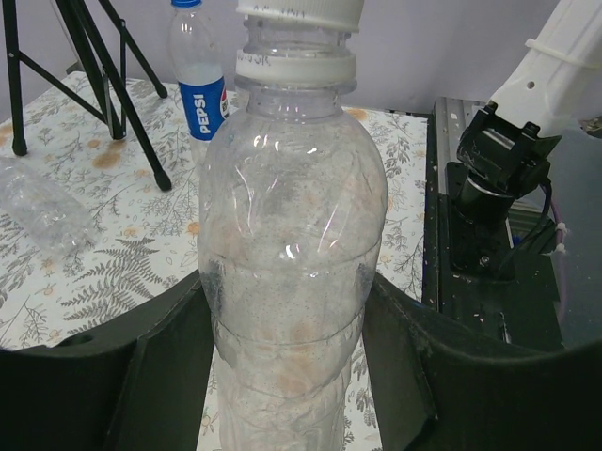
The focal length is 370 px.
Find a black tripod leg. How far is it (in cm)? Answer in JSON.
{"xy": [17, 124], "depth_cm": 52.6}
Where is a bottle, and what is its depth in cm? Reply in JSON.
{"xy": [293, 199], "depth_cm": 9.4}
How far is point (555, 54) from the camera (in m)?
0.311
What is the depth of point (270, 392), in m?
0.121
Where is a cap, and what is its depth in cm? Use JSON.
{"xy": [335, 14], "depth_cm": 8.1}
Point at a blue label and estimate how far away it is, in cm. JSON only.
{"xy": [205, 102], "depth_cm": 44.0}
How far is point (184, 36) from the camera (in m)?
0.393
